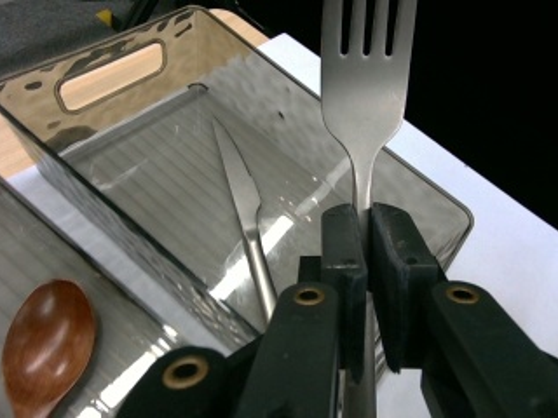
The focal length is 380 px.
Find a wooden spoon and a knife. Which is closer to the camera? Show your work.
Wooden spoon: at (49, 340), depth ≈ 19.6 cm
Knife: at (244, 195), depth ≈ 29.9 cm
Depths: 19.6 < 29.9
Closer to the camera: wooden spoon
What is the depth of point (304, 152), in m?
0.319
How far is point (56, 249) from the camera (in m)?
0.241
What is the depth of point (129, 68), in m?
0.277
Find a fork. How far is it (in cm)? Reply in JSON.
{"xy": [351, 89], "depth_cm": 9.0}
